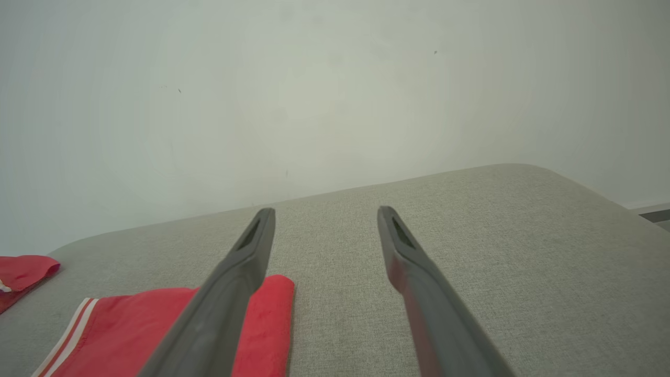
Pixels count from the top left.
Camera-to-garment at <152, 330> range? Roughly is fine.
23 cm
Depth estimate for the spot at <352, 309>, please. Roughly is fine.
24 cm
